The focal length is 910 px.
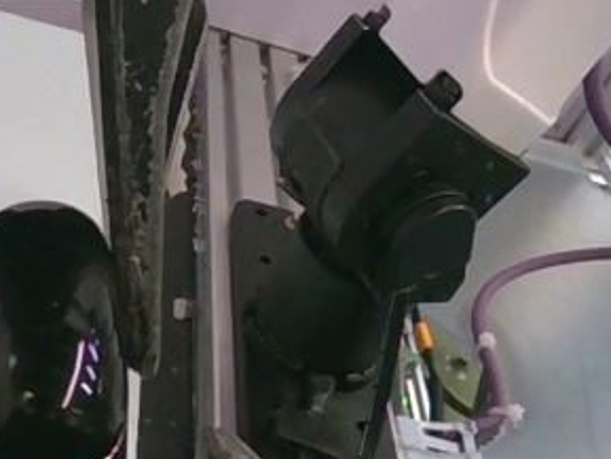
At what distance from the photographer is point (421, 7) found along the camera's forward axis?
351mm

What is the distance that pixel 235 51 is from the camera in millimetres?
666

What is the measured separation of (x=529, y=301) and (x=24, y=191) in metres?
0.295

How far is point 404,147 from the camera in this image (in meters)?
0.340

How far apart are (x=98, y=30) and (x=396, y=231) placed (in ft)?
0.779

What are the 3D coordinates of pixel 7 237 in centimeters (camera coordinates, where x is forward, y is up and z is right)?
(11.9, -0.1, -4.0)

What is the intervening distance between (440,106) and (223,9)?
369 mm

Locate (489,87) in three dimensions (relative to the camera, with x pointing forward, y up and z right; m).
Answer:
(0.338, 0.047, 0.059)

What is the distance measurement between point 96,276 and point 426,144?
0.766ft

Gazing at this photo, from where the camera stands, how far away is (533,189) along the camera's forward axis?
2.219 feet

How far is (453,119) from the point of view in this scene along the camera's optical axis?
0.338m

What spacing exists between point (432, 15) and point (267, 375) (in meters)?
0.163

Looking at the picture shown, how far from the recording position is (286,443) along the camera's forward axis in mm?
381

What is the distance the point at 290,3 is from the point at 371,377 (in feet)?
1.114

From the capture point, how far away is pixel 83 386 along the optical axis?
0.105m

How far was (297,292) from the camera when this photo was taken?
0.404 meters

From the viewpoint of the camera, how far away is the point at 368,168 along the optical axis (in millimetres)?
348

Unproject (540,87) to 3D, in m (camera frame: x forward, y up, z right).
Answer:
(0.343, 0.047, 0.077)
